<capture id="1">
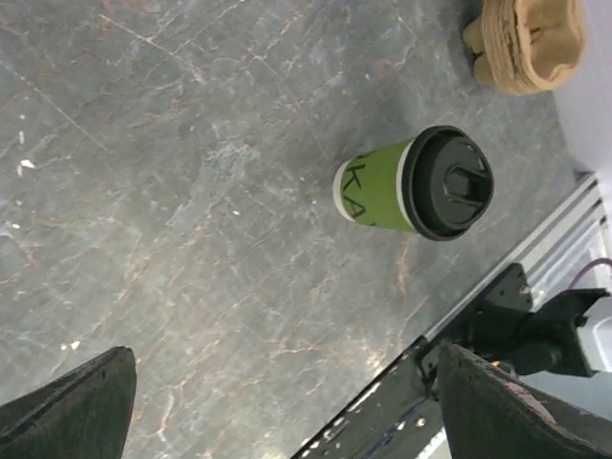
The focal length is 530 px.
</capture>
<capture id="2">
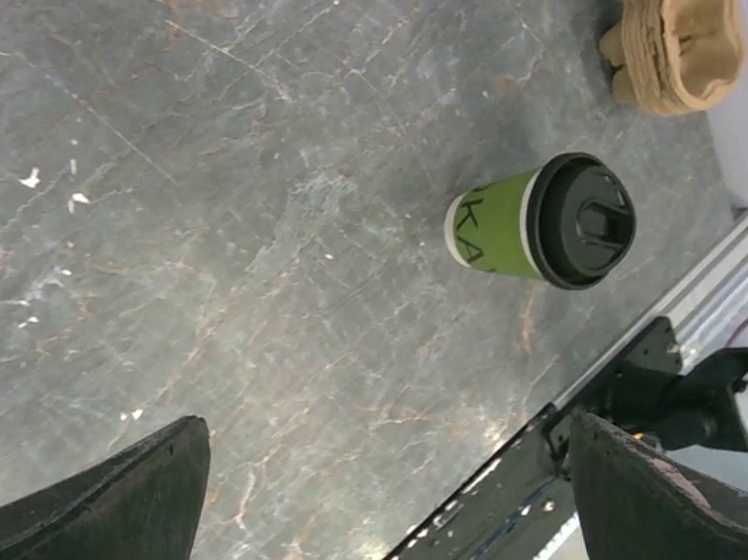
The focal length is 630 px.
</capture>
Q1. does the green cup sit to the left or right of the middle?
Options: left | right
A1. right

